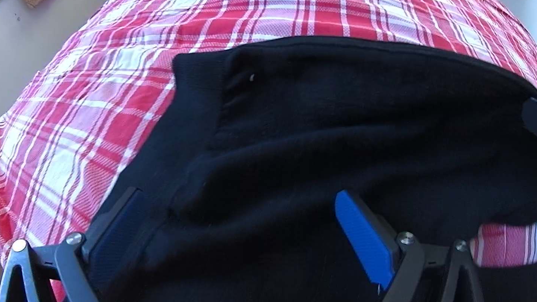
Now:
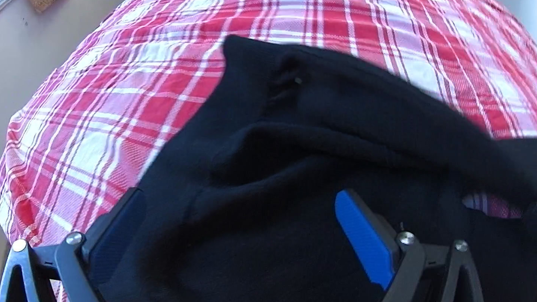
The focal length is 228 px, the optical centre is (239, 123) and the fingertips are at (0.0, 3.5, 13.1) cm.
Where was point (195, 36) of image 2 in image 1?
[172, 40]
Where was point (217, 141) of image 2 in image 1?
[176, 169]
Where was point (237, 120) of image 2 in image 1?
[195, 140]
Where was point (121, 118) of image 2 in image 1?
[88, 136]
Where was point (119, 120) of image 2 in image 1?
[85, 138]
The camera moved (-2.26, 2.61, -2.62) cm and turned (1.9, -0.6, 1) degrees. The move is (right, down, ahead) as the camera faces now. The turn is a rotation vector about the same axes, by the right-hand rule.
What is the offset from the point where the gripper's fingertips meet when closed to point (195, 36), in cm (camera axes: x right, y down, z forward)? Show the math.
Match in image 1: (172, 40)
Lens distortion: too large to triangulate
Estimated depth ~ 28.8 cm
Right of the camera ~ -5.9 cm
Down from the camera ~ -11.7 cm
Offset = (right, down, depth) - fingertips = (-5.9, -11.7, 28.8) - (0.0, 3.5, 13.1) = (-5.9, -15.2, 15.7) cm
Between the fingers? no
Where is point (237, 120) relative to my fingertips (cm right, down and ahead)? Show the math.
Match in image 1: (195, 140)
Lens distortion: small
Without the rotation = (195, 140) rotated by (-1.9, 0.6, -1) degrees = (198, 148)
Shift in x = 198 - 237 = -39 px
Pixels from centre = 198 - 239 = -41 px
Depth = (focal length * move right - pixels from centre * move ahead) / shift = (228 * (-2.26) - (-41) * (-2.62)) / (-39) = (-515.28 - 107.42) / (-39) = -622.7 / (-39) = 16.0 cm
Right of the camera = (x - centre x) * depth / focal length = (237 - 239) * 16.0 / 228 = -0.1 cm
Down from the camera = (y - centre y) * depth / focal length = (120 - 123) * 16.0 / 228 = -0.2 cm
Offset = (right, down, depth) - fingertips = (-0.1, -0.2, 16.0) - (0.0, 3.5, 13.1) = (-0.1, -3.7, 2.9) cm
Between the fingers? no
